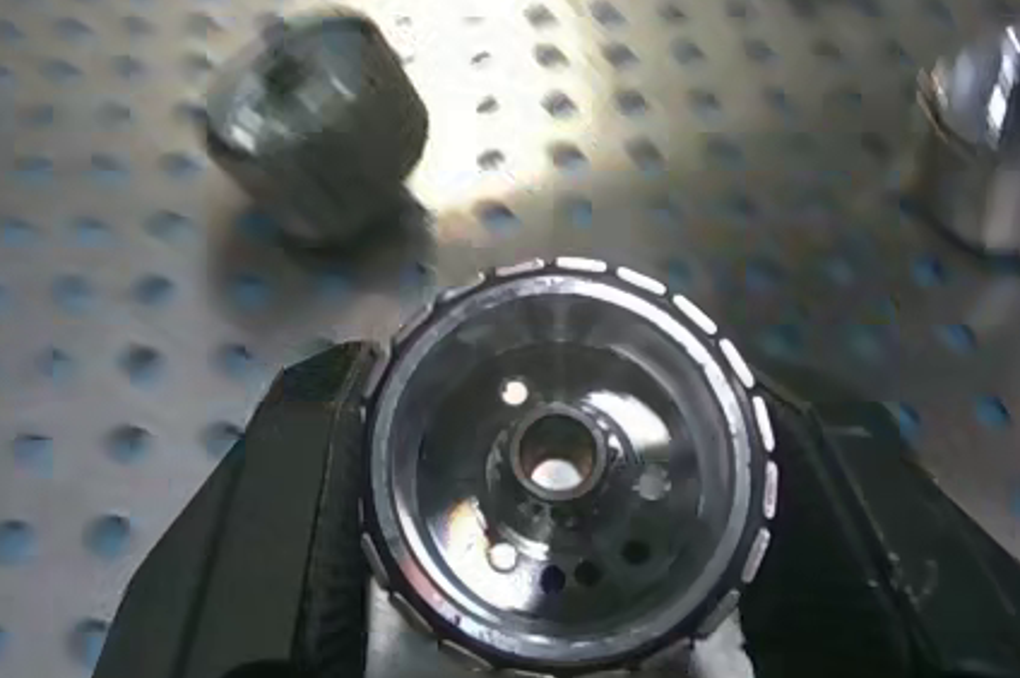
Could a parallel gripper set to 2 cm close around the metal roller seen at (573, 477)?
(a) No (b) Yes
a
